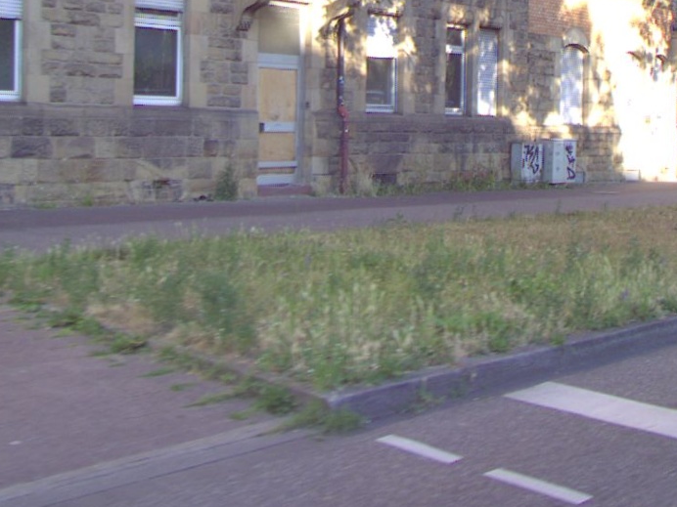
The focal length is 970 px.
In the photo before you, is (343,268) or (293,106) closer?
(343,268)

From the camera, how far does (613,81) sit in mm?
25215

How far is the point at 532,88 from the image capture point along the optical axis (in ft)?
74.9

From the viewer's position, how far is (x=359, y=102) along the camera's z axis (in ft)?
62.6

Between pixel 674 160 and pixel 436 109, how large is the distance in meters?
10.2

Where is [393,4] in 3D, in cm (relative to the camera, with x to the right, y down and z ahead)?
(114, -491, 1947)

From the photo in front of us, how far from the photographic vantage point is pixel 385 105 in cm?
1995

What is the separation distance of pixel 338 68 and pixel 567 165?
717 cm

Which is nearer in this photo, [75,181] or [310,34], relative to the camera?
[75,181]

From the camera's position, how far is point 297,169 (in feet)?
60.6

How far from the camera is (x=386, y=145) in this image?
19.6m

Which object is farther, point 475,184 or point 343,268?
point 475,184

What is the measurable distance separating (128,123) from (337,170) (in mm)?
4643

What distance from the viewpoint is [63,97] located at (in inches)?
585

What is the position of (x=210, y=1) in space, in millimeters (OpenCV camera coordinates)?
(-2202, -4197, 16441)

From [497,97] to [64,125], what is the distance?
1099cm

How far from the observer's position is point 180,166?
16.4 m

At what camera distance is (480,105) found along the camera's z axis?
21.9 meters

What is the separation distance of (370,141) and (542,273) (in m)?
10.9

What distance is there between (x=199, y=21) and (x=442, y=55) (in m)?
9.42

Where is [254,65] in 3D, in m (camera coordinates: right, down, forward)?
(-1.51, -3.25, 17.26)

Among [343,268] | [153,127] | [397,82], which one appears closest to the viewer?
[343,268]

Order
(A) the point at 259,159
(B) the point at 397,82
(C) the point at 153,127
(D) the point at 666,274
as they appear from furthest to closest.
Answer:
(B) the point at 397,82
(A) the point at 259,159
(C) the point at 153,127
(D) the point at 666,274
